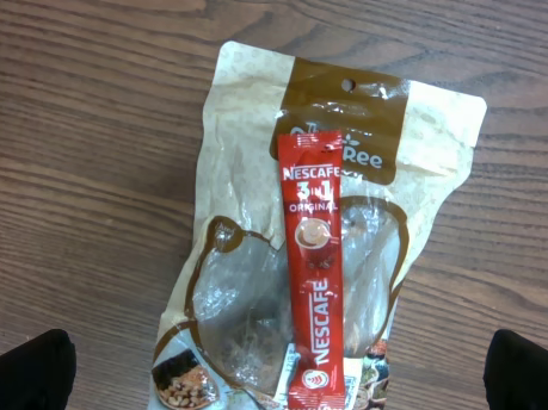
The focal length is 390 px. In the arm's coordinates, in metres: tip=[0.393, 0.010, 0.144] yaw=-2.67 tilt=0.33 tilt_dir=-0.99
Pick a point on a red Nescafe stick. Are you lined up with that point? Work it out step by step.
Red Nescafe stick: pixel (308, 150)
Where the gripper would land: (279, 247)
Error right in the picture ≈ 0.015 m
Error up in the picture ≈ 0.053 m
Picture right, in the arm's axes = (cos(yaw), sin(yaw)) = (cos(-2.67), sin(-2.67)) = (-0.891, -0.454)
Picture up, in the arm's axes = (-sin(yaw), cos(yaw)) = (0.454, -0.891)
Move = error right × picture right + error up × picture up = 0.015 × (-0.891, -0.454) + 0.053 × (0.454, -0.891) = (0.011, -0.054) m
Target = tip + move = (0.393, 0.010) + (0.011, -0.054) = (0.404, -0.044) m
Length of the move = √(0.011² + (-0.054)²) = 0.055 m
Lined up (within 0.02 m)? 0.055 ≥ 0.02, so no
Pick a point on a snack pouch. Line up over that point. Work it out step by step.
Snack pouch: pixel (408, 123)
Where the gripper would land: (279, 247)
Error right in the picture ≈ 0.072 m
Error up in the picture ≈ 0.070 m
Picture right, in the arm's axes = (cos(yaw), sin(yaw)) = (cos(-2.67), sin(-2.67)) = (-0.891, -0.454)
Picture up, in the arm's axes = (-sin(yaw), cos(yaw)) = (0.454, -0.891)
Move = error right × picture right + error up × picture up = 0.072 × (-0.891, -0.454) + 0.070 × (0.454, -0.891) = (-0.032, -0.095) m
Target = tip + move = (0.393, 0.010) + (-0.032, -0.095) = (0.361, -0.085) m
Length of the move = √((-0.032)² + (-0.095)²) = 0.100 m
Lined up before the move (within 0.02 m)? 0.100 ≥ 0.02, so no
